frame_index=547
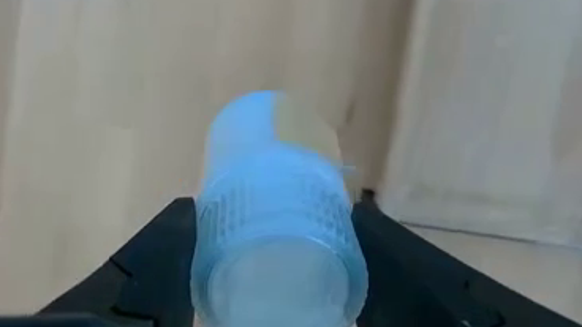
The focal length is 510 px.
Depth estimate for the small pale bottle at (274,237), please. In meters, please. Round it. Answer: 0.09
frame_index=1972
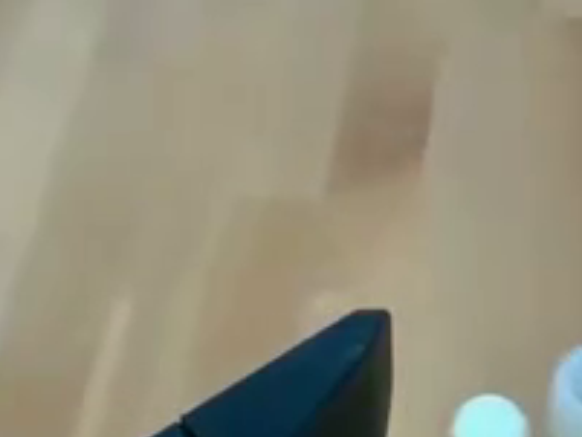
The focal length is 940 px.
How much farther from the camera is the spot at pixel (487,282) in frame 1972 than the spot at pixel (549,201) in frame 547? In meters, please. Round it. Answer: 0.10
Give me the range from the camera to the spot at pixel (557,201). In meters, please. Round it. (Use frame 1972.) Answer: 0.45
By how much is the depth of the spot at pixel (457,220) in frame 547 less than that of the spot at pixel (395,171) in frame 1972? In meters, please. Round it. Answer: 0.14
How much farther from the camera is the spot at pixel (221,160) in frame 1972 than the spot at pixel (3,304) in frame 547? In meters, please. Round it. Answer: 0.13
